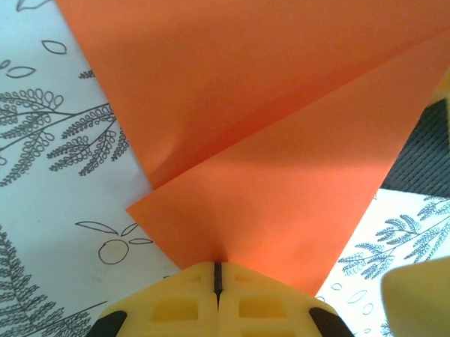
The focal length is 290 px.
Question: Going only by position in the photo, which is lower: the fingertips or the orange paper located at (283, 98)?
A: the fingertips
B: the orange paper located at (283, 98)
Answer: A

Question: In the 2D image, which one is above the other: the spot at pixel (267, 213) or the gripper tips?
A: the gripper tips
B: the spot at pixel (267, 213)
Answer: B

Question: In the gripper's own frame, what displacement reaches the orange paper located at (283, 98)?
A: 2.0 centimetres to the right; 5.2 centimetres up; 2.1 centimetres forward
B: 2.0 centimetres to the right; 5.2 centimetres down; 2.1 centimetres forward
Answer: A

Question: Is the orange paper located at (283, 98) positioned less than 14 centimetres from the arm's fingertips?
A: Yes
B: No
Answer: A

